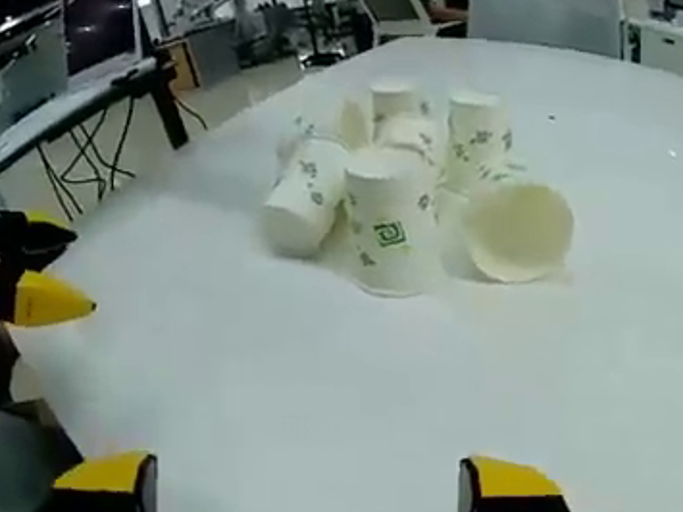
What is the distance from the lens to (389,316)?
256 mm

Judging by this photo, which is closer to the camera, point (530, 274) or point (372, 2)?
point (530, 274)

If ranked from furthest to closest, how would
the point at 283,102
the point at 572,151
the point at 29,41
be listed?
1. the point at 29,41
2. the point at 283,102
3. the point at 572,151

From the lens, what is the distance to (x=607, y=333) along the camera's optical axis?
0.21 m

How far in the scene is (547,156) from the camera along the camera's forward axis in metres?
0.39

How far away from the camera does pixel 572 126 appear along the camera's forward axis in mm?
451

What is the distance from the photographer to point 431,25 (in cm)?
174.1

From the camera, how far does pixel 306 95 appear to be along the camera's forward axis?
27.54 inches

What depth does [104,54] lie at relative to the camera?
47.8cm

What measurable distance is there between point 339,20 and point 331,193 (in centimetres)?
480.4

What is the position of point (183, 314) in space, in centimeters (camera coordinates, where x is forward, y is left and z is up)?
(28.6, 11.8, -4.4)

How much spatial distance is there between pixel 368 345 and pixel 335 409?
4.7 cm

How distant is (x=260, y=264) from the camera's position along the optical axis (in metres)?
0.32

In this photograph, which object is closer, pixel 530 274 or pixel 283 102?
pixel 530 274

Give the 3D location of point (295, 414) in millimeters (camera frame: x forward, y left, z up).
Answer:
(208, 24, -87)

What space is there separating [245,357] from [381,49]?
3.227 feet

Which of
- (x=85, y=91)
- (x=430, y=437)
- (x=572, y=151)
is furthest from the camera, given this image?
(x=85, y=91)

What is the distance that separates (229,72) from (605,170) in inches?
192.43

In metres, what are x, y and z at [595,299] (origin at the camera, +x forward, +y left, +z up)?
(0.234, -0.173, -0.028)

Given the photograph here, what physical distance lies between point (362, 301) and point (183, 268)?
0.17 meters

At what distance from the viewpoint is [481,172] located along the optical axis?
0.28m

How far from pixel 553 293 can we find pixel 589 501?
14.2 cm

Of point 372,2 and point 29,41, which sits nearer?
point 372,2
